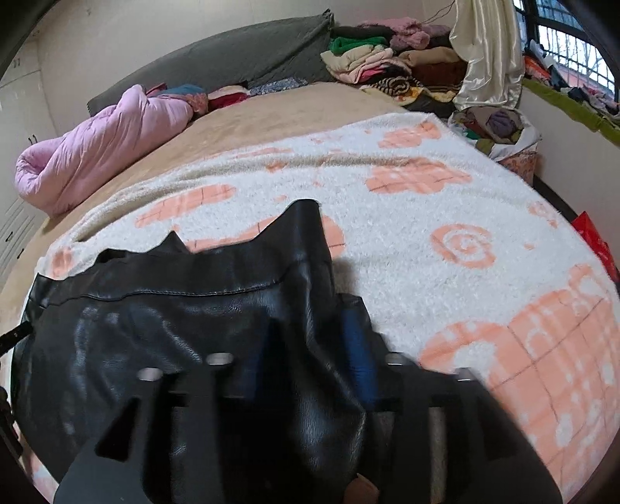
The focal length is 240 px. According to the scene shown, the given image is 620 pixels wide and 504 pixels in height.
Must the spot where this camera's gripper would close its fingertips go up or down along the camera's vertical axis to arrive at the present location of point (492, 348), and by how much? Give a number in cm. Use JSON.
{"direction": "down", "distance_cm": 2.4}

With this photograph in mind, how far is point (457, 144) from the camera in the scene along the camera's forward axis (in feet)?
1.051

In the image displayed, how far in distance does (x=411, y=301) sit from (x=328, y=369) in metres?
0.086

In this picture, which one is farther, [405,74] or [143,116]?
[405,74]

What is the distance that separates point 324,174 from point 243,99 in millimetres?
1287

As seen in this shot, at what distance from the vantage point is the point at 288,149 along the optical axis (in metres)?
0.374

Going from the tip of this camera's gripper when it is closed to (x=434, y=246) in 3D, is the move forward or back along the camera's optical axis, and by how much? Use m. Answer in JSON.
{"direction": "forward", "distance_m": 0.053}

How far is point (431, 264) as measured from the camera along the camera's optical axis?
169 mm

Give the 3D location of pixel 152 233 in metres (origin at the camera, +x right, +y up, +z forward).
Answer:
(-0.211, 0.028, 0.273)

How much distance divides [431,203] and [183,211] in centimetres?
31.0

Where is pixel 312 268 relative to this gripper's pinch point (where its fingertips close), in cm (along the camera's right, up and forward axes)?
(0.1, 2.9, 0.7)

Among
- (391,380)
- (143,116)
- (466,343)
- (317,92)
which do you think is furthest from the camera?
(317,92)

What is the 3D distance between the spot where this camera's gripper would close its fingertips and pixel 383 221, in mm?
129

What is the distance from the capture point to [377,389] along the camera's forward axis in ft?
0.197

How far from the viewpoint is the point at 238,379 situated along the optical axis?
0.212 feet

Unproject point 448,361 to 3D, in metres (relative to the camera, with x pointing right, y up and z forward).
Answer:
(0.084, -0.064, 0.115)

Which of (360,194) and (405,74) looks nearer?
(360,194)

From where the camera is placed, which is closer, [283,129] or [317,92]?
[283,129]

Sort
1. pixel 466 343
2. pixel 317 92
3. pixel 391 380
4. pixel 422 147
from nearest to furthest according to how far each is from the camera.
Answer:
pixel 391 380
pixel 466 343
pixel 422 147
pixel 317 92

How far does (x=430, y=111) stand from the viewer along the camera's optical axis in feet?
3.423

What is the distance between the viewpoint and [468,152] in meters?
0.297

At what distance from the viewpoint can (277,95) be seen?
1086mm

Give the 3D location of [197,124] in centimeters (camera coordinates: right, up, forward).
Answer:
(-52.3, 61.2, 91.0)

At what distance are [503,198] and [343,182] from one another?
204 mm

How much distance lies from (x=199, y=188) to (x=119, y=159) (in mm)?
675

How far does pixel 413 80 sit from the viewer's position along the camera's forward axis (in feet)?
3.234

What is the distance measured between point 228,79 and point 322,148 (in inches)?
60.29
